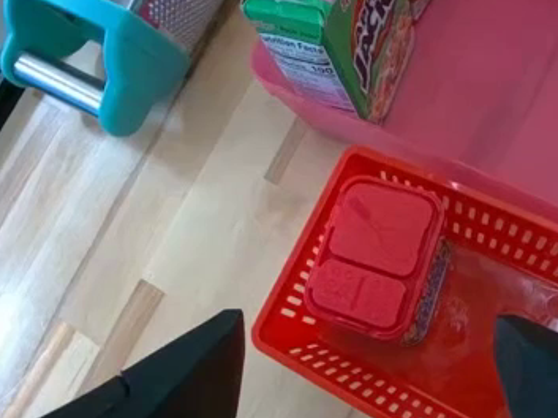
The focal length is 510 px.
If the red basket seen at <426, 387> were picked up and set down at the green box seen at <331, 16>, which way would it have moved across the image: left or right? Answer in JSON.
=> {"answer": "left"}
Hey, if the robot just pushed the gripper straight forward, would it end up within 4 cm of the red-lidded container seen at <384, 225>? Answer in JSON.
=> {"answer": true}
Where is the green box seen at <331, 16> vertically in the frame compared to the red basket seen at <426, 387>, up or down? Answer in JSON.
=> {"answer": "up"}
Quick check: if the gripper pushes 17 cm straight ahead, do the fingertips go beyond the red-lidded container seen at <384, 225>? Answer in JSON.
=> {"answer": true}
